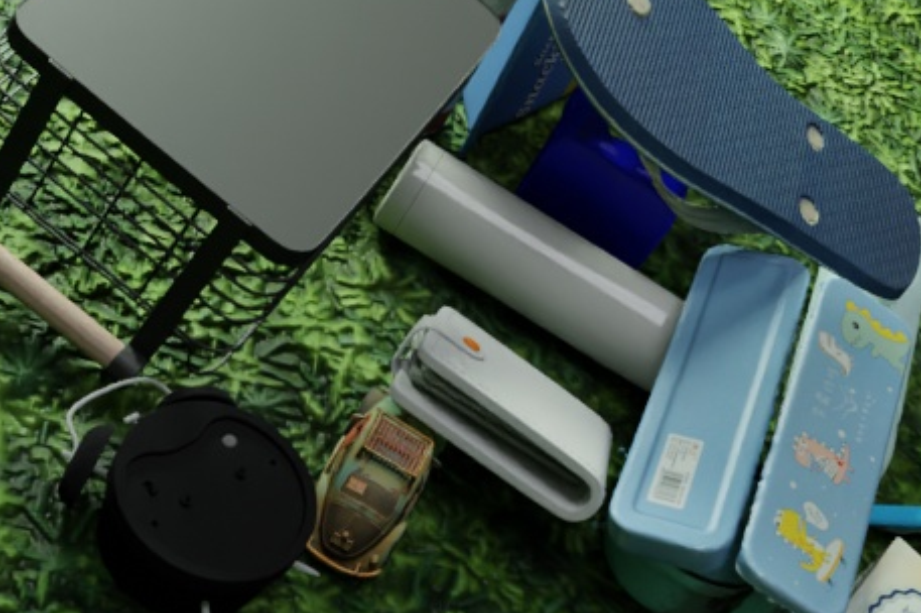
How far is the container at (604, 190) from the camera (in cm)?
106.1
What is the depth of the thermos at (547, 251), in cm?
99.2
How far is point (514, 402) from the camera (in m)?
0.894
